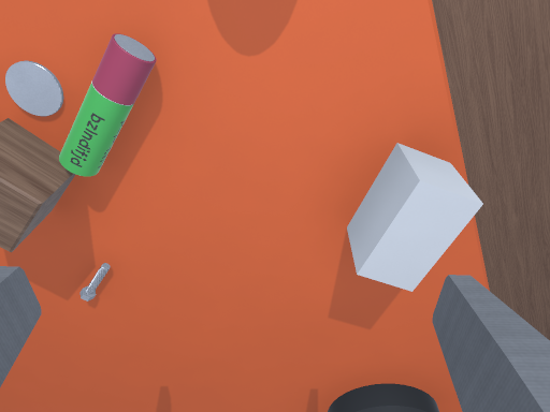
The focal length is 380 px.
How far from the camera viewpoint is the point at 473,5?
0.77m

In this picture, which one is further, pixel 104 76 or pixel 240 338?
pixel 240 338

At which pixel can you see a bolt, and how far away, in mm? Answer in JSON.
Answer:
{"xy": [95, 283], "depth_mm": 230}

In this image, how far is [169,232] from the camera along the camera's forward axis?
0.21 metres

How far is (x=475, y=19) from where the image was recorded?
0.79m

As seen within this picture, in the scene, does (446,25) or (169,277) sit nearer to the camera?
(169,277)

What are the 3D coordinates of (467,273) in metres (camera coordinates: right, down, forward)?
(0.115, 0.040, 0.223)

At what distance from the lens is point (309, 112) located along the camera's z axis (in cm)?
17.3

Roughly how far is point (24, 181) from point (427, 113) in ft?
0.59

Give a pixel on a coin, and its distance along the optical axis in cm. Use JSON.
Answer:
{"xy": [34, 88], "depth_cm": 17.0}

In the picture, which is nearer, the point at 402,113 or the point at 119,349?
the point at 402,113

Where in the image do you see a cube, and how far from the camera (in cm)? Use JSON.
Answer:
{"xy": [27, 182], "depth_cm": 16.3}

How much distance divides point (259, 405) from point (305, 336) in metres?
0.09

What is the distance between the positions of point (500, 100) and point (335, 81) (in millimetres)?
887

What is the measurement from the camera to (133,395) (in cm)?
30.6

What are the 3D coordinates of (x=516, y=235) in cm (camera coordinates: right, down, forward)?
(69.5, 8.5, 108.2)

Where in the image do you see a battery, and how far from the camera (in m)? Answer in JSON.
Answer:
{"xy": [106, 104], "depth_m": 0.156}

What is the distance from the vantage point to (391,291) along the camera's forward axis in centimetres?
23.3

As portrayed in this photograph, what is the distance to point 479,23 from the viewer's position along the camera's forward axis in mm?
789

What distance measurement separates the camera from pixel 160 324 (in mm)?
258

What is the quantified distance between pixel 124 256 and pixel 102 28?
12.7cm

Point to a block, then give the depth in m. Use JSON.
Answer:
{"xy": [409, 218], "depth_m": 0.158}
